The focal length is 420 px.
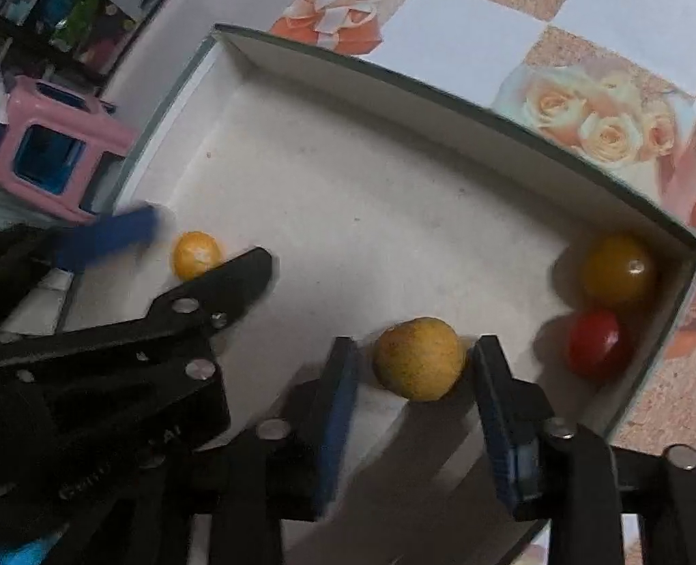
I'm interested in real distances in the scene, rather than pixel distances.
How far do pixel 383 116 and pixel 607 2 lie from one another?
110 millimetres

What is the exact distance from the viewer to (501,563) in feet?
0.284

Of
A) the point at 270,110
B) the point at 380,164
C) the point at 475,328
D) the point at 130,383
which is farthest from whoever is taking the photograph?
the point at 270,110

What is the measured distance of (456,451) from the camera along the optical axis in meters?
0.126

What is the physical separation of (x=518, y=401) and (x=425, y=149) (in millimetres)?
96

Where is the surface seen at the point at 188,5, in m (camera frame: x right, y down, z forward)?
(-0.621, -0.964, 1.197)

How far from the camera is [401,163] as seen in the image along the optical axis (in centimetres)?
14.7

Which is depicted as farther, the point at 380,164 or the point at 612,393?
the point at 380,164

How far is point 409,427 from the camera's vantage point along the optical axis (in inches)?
5.27

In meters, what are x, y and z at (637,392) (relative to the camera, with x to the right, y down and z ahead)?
(0.066, 0.028, 0.079)

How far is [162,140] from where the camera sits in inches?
7.04

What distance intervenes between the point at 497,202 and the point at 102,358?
0.128 metres

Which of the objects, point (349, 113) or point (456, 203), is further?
point (349, 113)

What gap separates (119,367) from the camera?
0.097 m

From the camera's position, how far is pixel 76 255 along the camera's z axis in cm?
15.0

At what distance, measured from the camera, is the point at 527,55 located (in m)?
0.133

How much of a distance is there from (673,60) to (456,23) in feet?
0.302

